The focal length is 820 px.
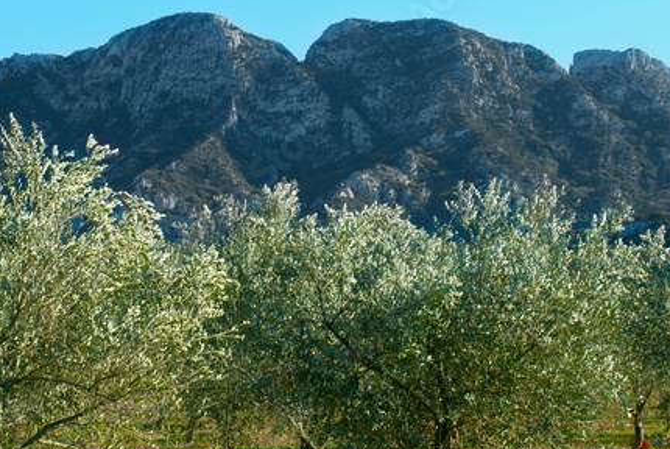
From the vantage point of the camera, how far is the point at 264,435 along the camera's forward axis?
53311mm

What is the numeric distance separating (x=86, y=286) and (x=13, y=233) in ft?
6.56

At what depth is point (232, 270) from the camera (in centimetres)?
3752

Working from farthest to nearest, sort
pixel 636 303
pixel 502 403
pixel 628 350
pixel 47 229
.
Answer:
pixel 636 303
pixel 628 350
pixel 502 403
pixel 47 229

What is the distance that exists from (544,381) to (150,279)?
10948 millimetres

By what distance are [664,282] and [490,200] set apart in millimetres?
17431

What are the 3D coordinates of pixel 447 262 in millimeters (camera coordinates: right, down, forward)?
(3209, 1067, 22925)

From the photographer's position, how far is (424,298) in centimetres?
2173

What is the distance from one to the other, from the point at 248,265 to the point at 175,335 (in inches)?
726

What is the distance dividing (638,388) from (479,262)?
3331 centimetres

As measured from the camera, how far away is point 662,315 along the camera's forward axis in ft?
96.6

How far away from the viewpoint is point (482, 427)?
23438 mm

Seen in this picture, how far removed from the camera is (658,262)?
5388 centimetres

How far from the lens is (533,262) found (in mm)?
22355

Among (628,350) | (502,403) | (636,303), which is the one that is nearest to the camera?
(502,403)

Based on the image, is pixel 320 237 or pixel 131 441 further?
pixel 320 237

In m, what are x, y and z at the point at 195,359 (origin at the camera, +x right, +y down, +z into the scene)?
(-3.27, 3.20, 20.04)

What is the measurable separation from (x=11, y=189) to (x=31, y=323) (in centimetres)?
379

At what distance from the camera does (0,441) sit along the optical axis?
63.8ft

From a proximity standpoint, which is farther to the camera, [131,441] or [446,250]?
[446,250]

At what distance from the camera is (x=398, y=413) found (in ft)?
74.7

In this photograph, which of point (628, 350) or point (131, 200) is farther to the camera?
point (628, 350)

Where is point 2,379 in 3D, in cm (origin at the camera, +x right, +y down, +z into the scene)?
(-711, 333, 1843)
